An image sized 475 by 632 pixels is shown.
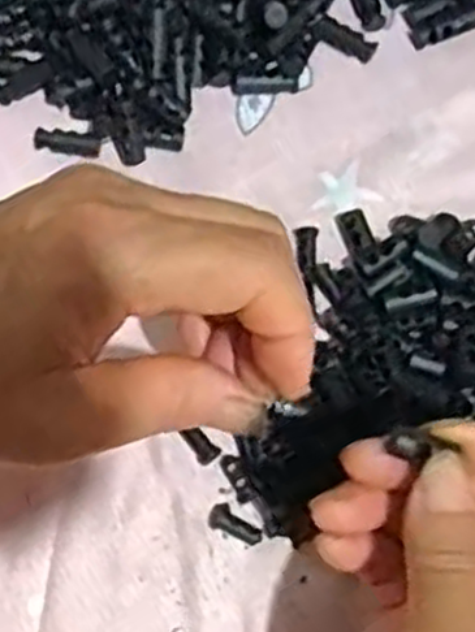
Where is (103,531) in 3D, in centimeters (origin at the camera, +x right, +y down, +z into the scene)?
(-4.6, 7.3, 32.0)

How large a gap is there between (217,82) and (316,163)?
51 millimetres

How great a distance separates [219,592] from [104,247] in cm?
14.2

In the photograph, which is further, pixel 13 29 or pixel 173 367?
pixel 13 29

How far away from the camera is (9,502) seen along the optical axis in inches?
12.72

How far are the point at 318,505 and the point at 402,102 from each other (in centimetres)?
18.2

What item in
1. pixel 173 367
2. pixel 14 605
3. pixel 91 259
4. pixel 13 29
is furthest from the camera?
pixel 13 29

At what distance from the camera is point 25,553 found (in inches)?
12.46

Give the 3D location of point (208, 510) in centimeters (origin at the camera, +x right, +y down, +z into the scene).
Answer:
(-1.0, 6.6, 32.5)

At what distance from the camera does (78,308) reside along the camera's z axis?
0.750ft

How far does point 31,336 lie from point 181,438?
0.376 feet

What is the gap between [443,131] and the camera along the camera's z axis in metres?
0.383

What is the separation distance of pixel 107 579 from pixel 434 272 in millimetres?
154

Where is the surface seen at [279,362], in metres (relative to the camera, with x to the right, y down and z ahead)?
(0.011, 0.012, 0.257)

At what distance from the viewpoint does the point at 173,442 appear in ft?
1.090

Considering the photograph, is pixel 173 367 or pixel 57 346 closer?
pixel 57 346

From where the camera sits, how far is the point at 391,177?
0.373 meters

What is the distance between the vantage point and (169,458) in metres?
0.331

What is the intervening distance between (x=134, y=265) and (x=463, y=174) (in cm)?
19.0

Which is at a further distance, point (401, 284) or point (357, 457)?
point (401, 284)

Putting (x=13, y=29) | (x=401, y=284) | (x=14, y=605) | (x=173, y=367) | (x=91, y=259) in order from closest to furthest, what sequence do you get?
(x=91, y=259) → (x=173, y=367) → (x=14, y=605) → (x=401, y=284) → (x=13, y=29)

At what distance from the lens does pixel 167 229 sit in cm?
23.4

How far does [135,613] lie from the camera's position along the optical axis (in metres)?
0.311
